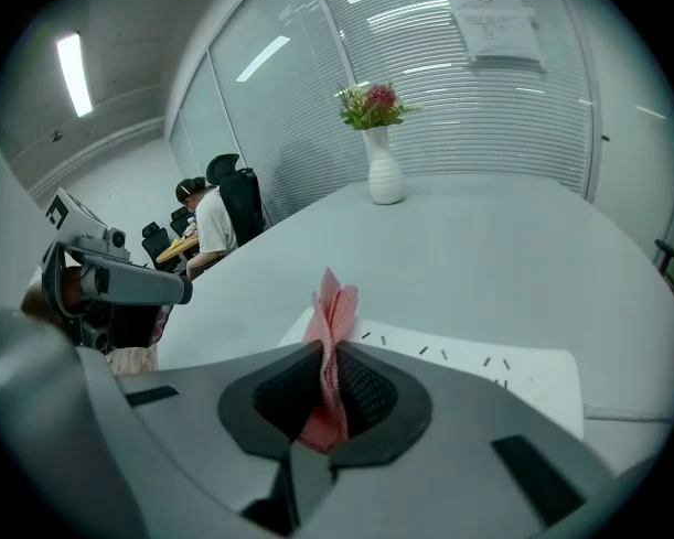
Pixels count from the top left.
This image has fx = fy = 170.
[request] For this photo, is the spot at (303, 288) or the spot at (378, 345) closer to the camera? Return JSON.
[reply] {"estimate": "spot at (378, 345)"}
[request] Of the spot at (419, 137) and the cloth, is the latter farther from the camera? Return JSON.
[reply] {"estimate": false}
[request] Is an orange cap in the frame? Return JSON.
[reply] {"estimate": false}
